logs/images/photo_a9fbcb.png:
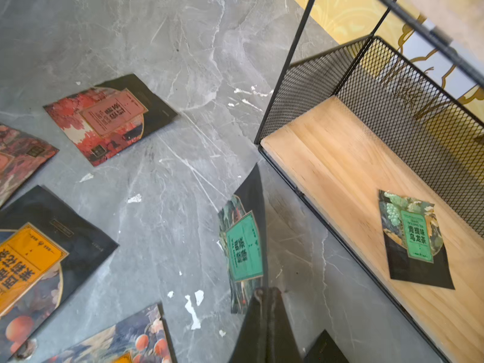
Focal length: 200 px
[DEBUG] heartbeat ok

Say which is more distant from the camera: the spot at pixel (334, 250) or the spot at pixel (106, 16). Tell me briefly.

the spot at pixel (106, 16)

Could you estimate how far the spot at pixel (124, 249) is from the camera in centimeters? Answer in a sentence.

It's 16.9 centimetres away.

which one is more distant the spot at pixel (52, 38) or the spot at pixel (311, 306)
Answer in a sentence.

My answer is the spot at pixel (52, 38).

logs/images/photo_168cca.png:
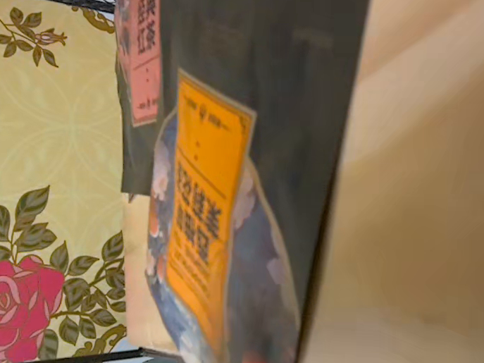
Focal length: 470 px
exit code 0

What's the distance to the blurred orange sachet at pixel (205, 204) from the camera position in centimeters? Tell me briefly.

Depth: 9.5 centimetres.

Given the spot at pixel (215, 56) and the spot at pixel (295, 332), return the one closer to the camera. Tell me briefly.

The spot at pixel (295, 332), by the look of it.

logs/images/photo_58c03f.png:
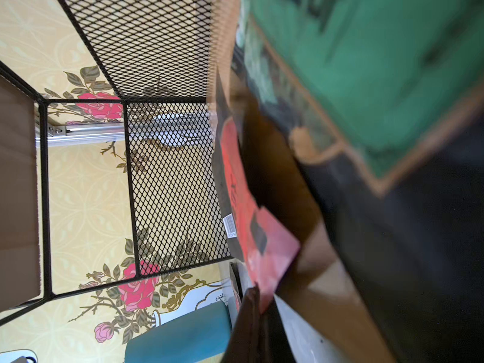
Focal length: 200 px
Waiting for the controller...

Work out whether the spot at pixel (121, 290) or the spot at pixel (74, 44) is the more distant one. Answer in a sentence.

That would be the spot at pixel (121, 290).

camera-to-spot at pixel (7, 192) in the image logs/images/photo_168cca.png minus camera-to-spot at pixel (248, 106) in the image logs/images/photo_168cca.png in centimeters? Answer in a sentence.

The spot at pixel (7, 192) in the image logs/images/photo_168cca.png is farther by 59.4 centimetres.

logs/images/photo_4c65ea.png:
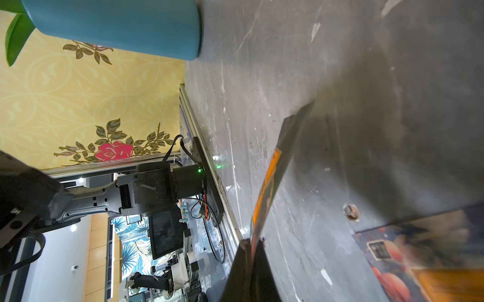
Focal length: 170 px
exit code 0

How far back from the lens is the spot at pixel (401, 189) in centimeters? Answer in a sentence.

Its depth is about 8.2 centimetres.

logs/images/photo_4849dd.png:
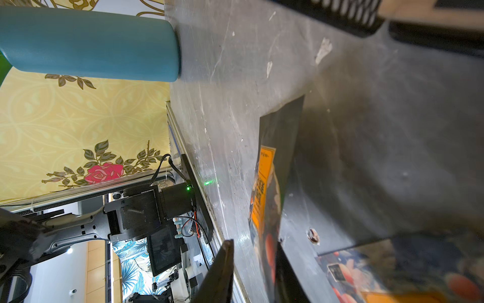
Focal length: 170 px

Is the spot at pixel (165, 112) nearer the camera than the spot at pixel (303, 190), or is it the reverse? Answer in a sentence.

The closer one is the spot at pixel (303, 190).

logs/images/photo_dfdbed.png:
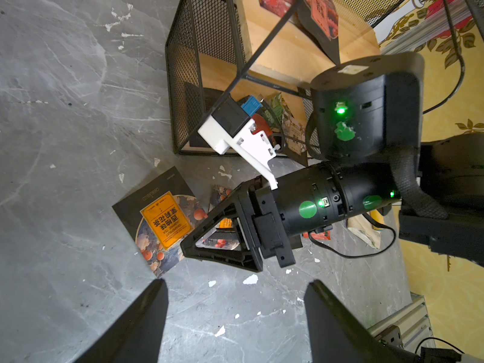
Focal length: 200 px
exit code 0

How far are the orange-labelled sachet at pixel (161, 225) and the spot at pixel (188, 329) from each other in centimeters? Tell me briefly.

~11.7 centimetres

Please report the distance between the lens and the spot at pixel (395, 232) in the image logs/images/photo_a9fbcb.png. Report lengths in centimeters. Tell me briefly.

Approximately 20.4 centimetres.

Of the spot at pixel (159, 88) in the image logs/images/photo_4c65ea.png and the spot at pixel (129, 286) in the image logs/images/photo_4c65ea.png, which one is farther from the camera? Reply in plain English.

The spot at pixel (129, 286) in the image logs/images/photo_4c65ea.png, I'd say.

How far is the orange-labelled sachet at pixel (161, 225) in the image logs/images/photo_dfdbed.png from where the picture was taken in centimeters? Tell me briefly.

About 23.7 centimetres.

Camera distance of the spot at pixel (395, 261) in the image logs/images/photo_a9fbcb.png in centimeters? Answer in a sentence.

It's about 19.0 centimetres away.

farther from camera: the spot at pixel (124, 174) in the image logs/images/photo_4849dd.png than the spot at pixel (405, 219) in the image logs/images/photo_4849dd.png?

Yes

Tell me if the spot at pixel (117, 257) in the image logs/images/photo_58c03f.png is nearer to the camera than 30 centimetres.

No

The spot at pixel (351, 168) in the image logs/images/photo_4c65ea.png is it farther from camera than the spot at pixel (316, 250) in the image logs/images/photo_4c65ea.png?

No

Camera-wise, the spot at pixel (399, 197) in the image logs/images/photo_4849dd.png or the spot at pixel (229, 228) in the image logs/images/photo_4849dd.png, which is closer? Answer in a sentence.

That's the spot at pixel (399, 197) in the image logs/images/photo_4849dd.png.

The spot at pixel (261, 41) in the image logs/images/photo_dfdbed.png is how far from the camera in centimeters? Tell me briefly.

Close to 15.3 centimetres.

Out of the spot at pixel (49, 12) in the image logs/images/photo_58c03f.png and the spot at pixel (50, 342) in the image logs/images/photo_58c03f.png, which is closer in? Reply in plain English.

The spot at pixel (49, 12) in the image logs/images/photo_58c03f.png, by the look of it.

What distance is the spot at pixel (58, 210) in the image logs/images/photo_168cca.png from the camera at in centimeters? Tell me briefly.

Somewhere near 69.2 centimetres.

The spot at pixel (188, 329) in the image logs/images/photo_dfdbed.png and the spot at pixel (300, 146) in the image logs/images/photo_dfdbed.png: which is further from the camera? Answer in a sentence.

The more distant is the spot at pixel (300, 146) in the image logs/images/photo_dfdbed.png.

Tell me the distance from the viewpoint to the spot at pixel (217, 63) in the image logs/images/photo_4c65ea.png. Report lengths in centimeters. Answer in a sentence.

I'd estimate 26.1 centimetres.

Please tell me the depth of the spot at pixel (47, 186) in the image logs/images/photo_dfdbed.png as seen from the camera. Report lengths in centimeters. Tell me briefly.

18.8 centimetres or so.

